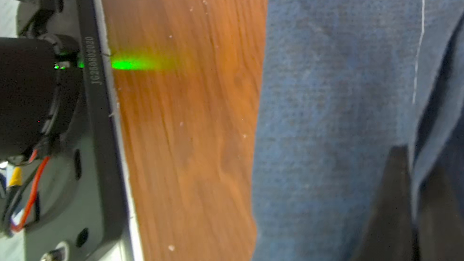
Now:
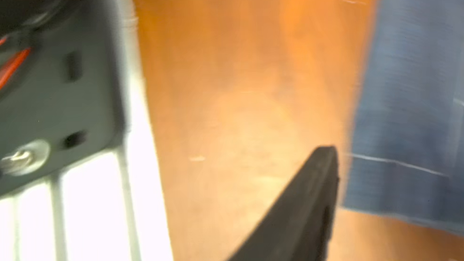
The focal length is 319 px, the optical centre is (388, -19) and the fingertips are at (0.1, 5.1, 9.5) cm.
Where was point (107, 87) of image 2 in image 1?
[98, 179]
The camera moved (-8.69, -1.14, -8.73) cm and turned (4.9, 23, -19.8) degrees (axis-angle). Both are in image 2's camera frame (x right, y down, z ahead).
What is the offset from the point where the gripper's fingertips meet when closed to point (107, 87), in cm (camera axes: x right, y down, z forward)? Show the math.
Same point in image 1: (98, 179)
Lens distortion: small
Without the rotation = (98, 179) rotated by (-4.9, -23, 19.8) degrees = (-506, 164)
Parallax in x = -506 − 107 = -613 px
Pixels from centre = -506 − 388 = -894 px
Depth = (focal length × move right − pixels from centre × move ahead) ÷ parallax = (319 × (-8.69) − (-894) × (-8.73)) ÷ (-613) = (-2772.11 − 7804.62) ÷ (-613) = -10576.73 ÷ (-613) = 17.3 cm
Right of the camera ≈ -15.3 cm
Down from the camera ≈ 5.4 cm
Offset = (right, down, depth) − fingertips = (-15.3, 5.4, 17.3) − (0.1, 5.1, 9.5) = (-15.4, 0.3, 7.8) cm
Would the fingertips close on that exact spot? no
